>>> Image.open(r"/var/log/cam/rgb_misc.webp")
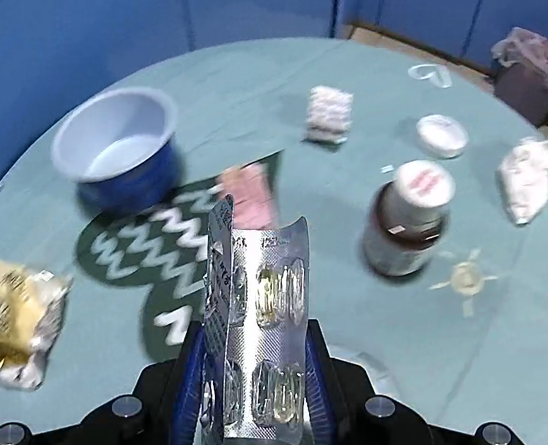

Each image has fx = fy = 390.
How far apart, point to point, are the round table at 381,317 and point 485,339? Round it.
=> 0.07 m
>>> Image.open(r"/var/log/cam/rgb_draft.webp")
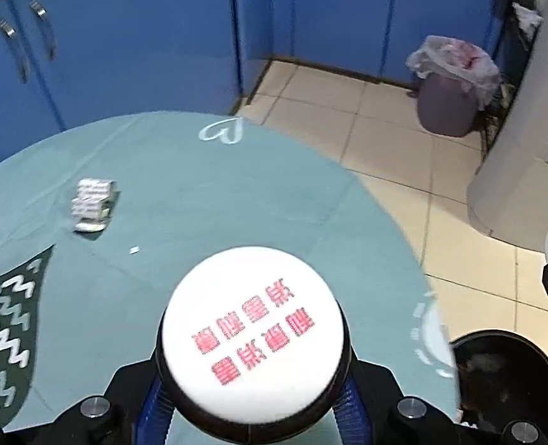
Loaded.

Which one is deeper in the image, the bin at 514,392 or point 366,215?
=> the bin at 514,392
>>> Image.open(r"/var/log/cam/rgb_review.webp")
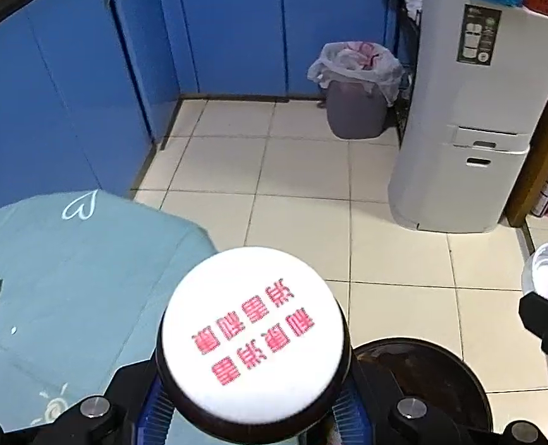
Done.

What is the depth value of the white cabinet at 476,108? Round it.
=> 0.79 m
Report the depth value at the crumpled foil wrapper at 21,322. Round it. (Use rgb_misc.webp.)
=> 0.20 m
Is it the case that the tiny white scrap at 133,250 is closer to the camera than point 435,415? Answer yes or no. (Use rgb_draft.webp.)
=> no
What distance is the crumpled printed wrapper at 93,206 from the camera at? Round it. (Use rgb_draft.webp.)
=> 0.30 m
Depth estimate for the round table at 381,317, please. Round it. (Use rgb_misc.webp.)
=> 0.22 m
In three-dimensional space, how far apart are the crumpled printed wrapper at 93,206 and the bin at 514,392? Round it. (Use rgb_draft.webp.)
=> 0.55 m
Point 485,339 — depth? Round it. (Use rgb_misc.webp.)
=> 0.21 m
